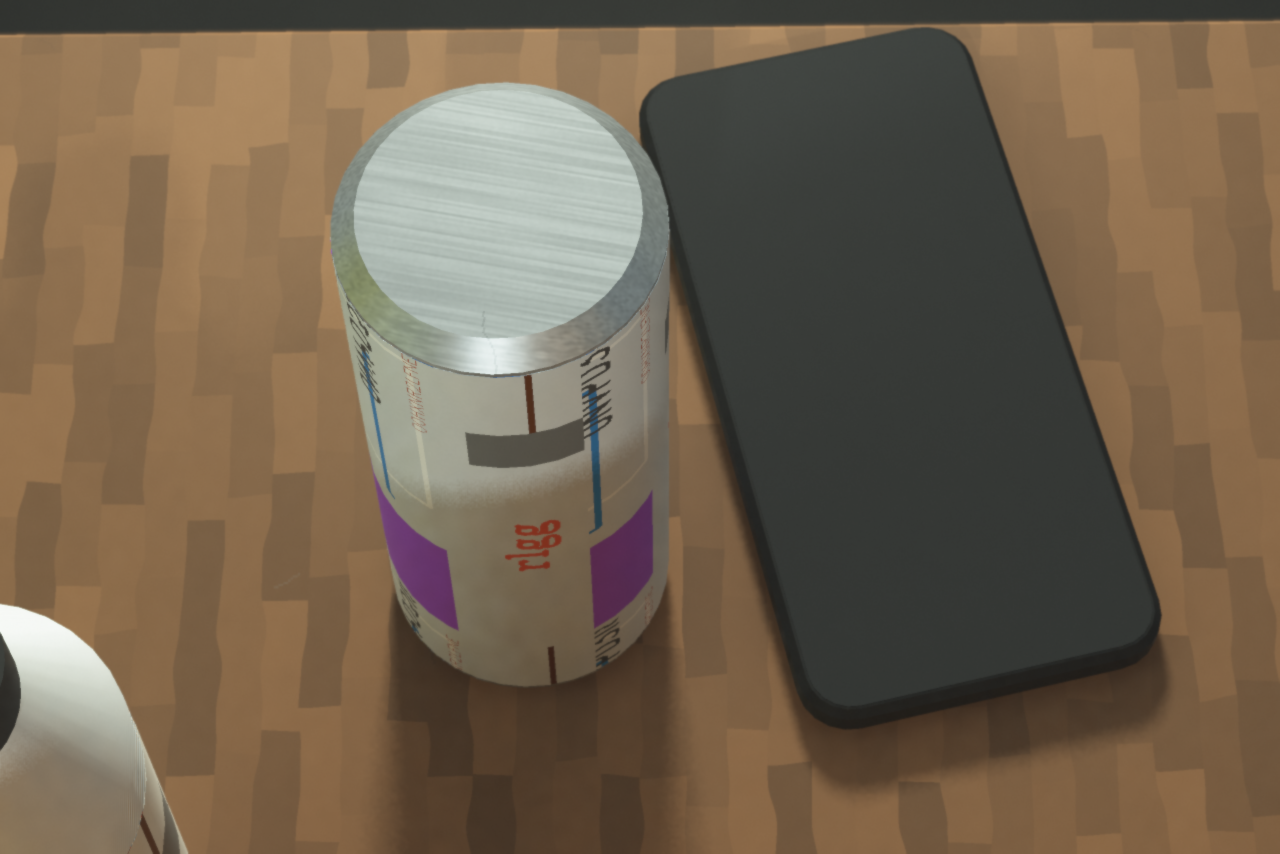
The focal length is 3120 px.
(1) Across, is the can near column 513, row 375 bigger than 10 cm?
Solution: no
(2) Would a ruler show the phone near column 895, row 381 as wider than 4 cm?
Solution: yes
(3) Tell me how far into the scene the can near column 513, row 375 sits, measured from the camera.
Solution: 47.7 cm
